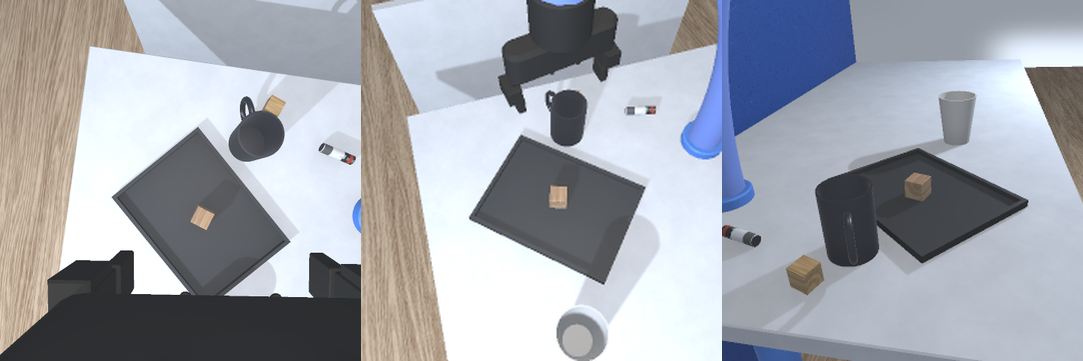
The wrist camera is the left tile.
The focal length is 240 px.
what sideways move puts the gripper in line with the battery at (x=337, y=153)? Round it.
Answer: 24 centimetres to the right.
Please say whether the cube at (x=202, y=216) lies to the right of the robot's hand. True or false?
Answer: False.
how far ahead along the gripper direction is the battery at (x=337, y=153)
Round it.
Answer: 31 centimetres.
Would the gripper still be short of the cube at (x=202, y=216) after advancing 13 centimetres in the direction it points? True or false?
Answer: True.
